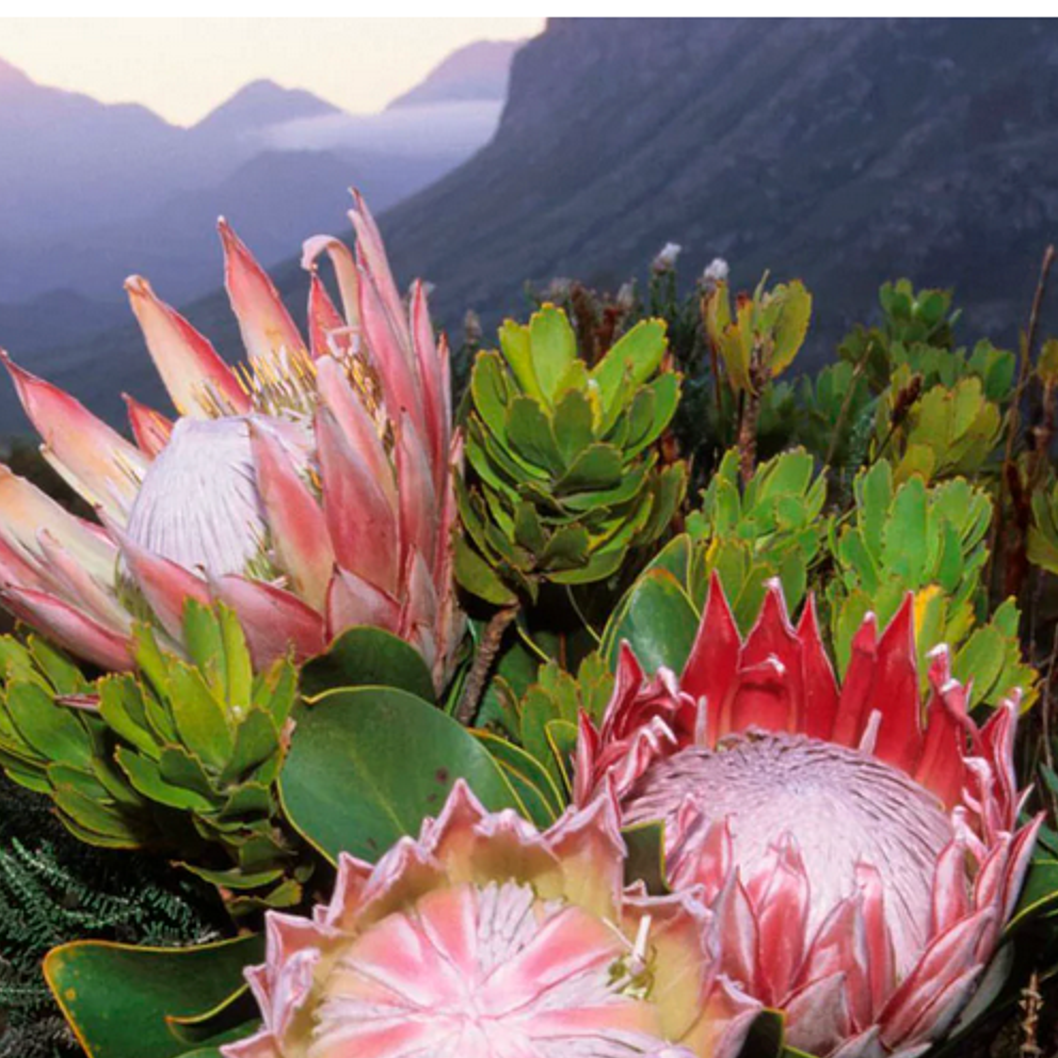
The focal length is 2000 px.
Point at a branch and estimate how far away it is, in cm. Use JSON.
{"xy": [1010, 457], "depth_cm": 86.6}
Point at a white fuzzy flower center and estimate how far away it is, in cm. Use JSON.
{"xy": [483, 1050], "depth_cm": 48.8}
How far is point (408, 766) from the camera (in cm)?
56.4
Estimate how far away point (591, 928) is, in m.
0.505
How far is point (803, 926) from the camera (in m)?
0.516
